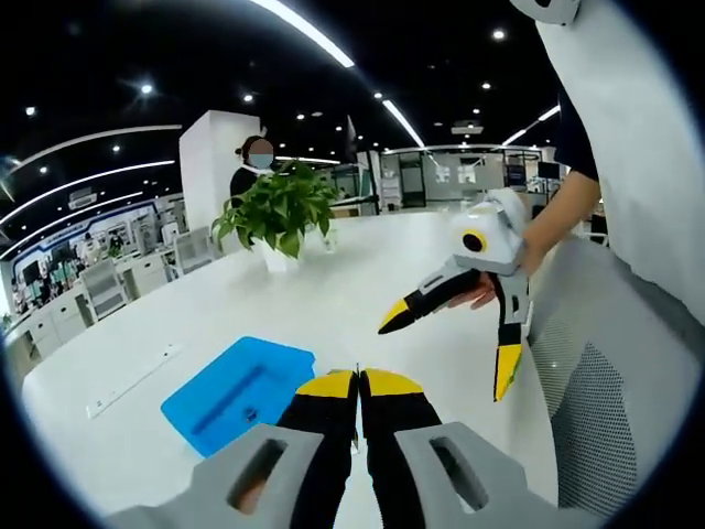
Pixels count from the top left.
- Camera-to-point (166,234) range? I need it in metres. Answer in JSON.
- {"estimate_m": 2.545}
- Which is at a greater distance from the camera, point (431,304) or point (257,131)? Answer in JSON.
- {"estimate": "point (257,131)"}
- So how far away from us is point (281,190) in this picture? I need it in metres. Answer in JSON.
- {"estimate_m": 0.589}
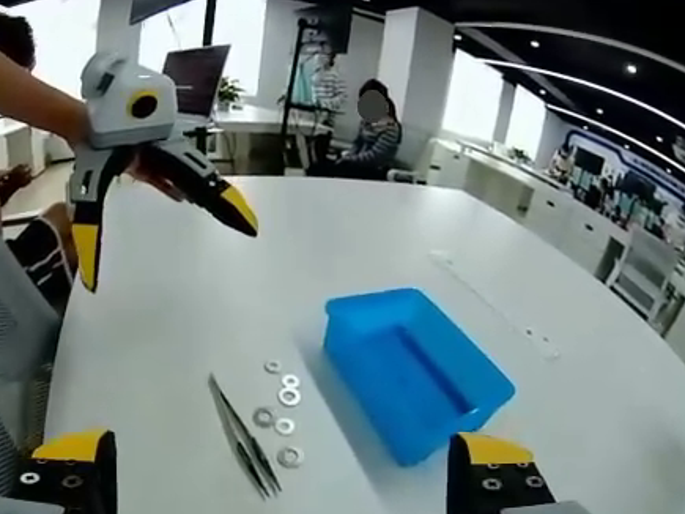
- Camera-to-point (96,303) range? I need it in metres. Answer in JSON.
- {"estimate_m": 0.300}
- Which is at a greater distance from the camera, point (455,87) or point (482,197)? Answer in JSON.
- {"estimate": "point (455,87)"}
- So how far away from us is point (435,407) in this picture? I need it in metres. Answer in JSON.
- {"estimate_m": 0.287}
